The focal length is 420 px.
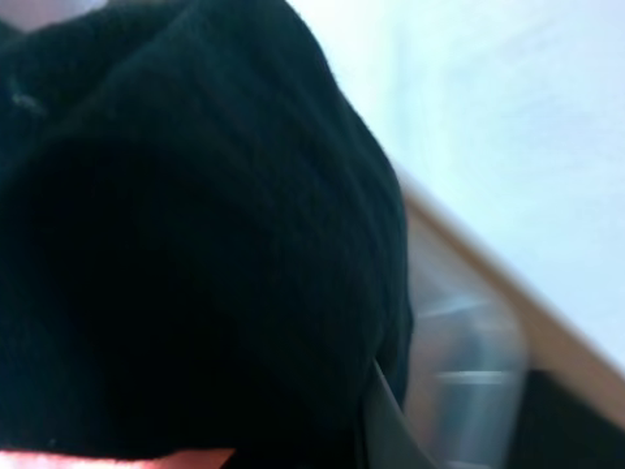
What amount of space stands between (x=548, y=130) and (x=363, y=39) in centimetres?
15.3

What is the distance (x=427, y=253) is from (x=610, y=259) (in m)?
0.160

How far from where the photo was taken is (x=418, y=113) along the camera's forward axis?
0.341 meters

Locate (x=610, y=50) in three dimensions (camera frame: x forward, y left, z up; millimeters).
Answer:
(247, -182, 113)

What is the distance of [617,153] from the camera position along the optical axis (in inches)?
11.41

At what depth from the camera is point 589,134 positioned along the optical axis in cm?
29.0

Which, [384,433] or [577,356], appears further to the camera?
[577,356]

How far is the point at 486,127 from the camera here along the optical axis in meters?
0.322

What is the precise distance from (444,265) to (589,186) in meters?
0.134

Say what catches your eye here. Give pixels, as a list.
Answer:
- black garment (141, 235)

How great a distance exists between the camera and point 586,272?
0.384 m

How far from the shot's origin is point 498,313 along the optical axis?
401 mm

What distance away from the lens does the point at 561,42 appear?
0.838 feet

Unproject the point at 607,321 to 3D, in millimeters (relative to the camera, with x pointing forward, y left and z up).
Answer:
(421, -305, -90)

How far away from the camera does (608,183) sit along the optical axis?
30.9 centimetres

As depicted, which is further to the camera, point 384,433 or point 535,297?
point 535,297

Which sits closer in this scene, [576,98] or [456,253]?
[576,98]

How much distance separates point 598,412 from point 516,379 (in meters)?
0.093
